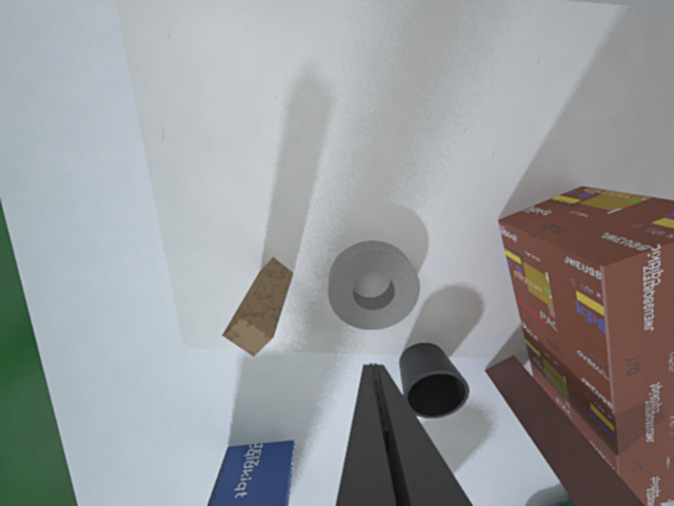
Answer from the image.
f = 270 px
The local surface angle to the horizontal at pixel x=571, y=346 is 90 deg.
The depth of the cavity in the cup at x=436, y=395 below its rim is 34 millimetres.
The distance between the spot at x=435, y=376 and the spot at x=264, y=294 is 186 millimetres.
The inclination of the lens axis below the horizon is 68 deg.
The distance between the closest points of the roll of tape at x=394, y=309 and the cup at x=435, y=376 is 41 millimetres.
